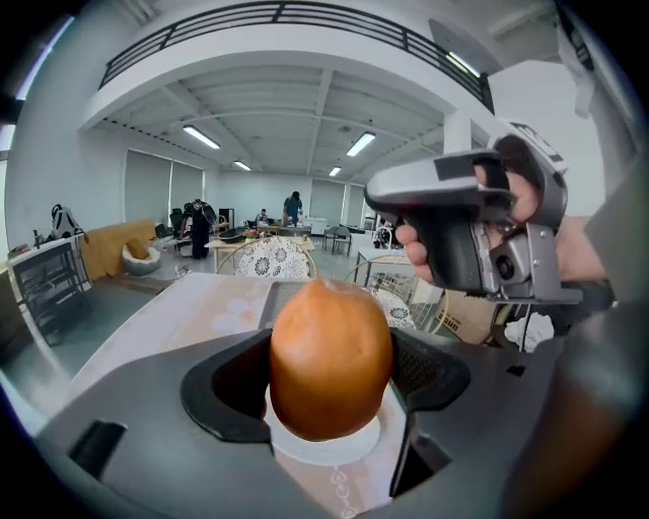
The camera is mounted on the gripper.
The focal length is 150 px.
<question>Find the distance between point [365, 138] and the camera. Give it in m. Leave out the unit.</question>
<answer>2.04</answer>
<question>Identify whichever of point [309, 399] and point [333, 190] lies farther from the camera.</question>
<answer>point [333, 190]</answer>
<question>Along the viewing direction, how far away is point [236, 132]? Give it in m. Leave out the unit.</question>
<answer>2.37</answer>
<question>What's the depth to point [250, 203]? Give it in m. Leave out the unit.</question>
<answer>5.16</answer>
<question>what's the real distance point [236, 132] to point [341, 179]
Give it in m. Leave out the unit.</question>
<answer>3.79</answer>
<question>Please tell me the depth of point [341, 179] as seen from the camera. Give it in m. Leave out the unit.</question>
<answer>5.30</answer>
<question>distance point [295, 265] and point [365, 138]
Give it in m. Leave out the unit.</question>
<answer>2.44</answer>
<question>What's the range from the camera to point [295, 265]? Give it in m. Leave out the unit.</question>
<answer>0.77</answer>
